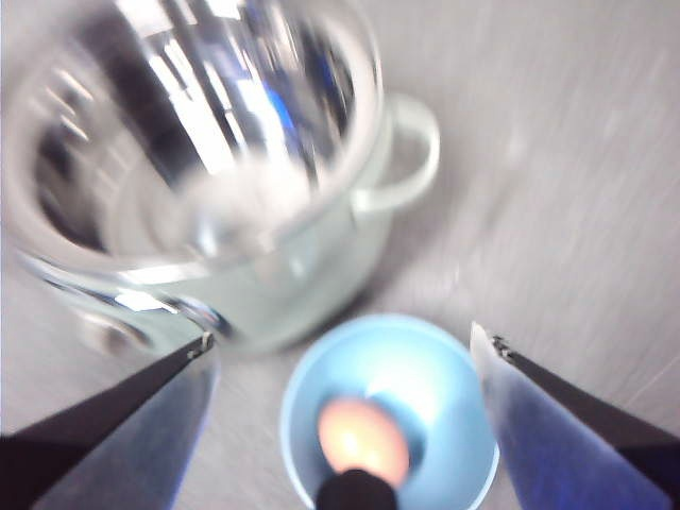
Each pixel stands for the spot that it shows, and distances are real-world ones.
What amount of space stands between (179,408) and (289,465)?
0.18m

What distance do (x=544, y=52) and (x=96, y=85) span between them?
1.296 ft

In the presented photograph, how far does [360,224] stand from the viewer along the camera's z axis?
280mm

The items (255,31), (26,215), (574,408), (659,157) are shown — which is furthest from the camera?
(659,157)

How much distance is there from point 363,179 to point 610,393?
21.5 cm

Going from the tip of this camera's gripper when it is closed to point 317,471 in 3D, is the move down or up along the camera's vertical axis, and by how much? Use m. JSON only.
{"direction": "down", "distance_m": 0.098}

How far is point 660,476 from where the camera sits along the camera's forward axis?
63 millimetres

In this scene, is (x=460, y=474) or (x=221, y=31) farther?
(x=221, y=31)

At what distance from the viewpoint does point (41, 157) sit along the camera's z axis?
299 mm

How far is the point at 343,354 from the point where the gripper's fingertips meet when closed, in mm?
172

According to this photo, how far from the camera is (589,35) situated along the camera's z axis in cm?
47.1

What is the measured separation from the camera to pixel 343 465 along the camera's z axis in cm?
27.5

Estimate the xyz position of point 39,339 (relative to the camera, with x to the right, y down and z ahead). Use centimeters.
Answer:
(-23.6, 6.6, 36.8)

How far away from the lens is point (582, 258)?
1.180ft

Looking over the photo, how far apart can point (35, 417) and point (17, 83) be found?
227mm

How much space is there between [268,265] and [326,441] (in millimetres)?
114

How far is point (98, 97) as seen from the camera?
32.6 cm

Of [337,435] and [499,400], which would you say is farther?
[337,435]

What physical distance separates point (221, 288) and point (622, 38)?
456 mm

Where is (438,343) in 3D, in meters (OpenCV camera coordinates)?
(0.054, 0.055, 0.291)

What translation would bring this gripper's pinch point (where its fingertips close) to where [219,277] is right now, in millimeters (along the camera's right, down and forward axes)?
(-64, -14, 104)

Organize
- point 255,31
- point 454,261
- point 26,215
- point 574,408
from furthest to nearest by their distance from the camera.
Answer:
point 454,261 > point 255,31 > point 26,215 > point 574,408

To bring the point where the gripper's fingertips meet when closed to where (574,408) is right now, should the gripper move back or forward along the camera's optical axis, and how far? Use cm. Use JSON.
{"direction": "back", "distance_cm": 4.3}

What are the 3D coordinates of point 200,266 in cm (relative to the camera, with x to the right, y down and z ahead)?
(-7.2, 0.6, 23.1)

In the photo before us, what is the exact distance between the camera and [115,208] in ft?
1.11

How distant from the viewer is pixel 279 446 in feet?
1.04

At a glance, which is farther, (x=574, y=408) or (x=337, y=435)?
(x=337, y=435)
